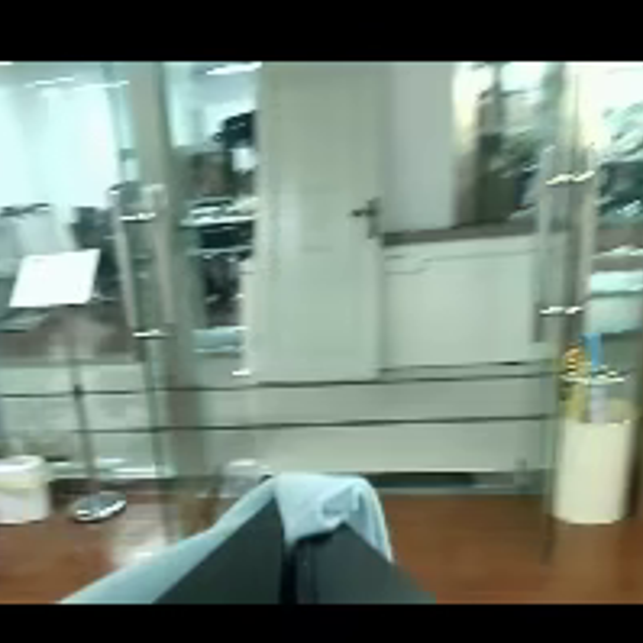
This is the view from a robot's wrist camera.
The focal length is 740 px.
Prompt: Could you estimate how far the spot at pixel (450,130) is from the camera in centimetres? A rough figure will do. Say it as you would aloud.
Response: One hundred forty centimetres.

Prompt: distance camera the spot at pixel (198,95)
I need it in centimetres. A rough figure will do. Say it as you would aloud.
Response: One hundred forty-five centimetres.

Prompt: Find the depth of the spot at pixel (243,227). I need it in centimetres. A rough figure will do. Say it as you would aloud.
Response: One hundred forty-nine centimetres.

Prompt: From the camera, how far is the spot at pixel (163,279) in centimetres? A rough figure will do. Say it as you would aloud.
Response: One hundred fifty-four centimetres.

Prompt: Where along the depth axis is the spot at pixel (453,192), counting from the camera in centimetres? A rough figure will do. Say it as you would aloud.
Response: One hundred forty-two centimetres.

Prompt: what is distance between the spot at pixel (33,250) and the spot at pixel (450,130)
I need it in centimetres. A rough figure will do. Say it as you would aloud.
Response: Eighty-nine centimetres.

